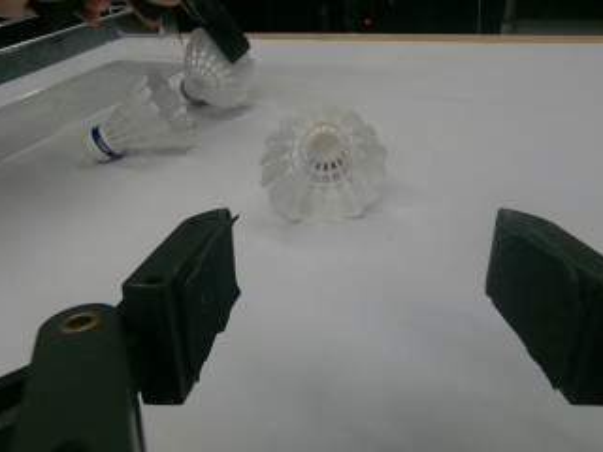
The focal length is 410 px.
Does the shuttlecock near (215, 74) fall at a range of less than 50 cm from the camera? (yes/no) Yes.
Camera distance of the spot at (549, 49)? [cm] Round it. About 38 cm.
Find the distance between the spot at (38, 125) and the camera. [cm] Round it. About 41 cm.
